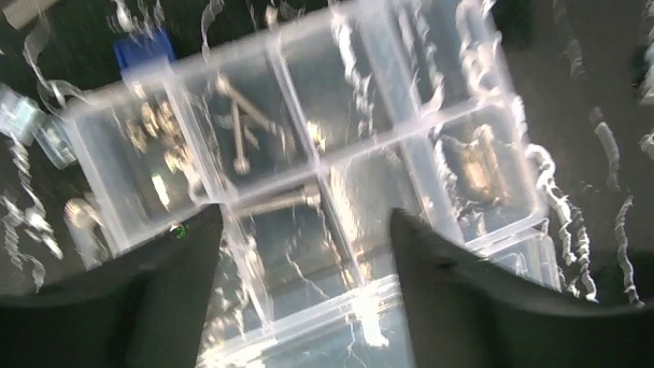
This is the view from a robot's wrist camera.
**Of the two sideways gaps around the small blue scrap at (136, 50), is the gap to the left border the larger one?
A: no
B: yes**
A

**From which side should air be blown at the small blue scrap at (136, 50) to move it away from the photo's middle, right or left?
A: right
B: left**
A

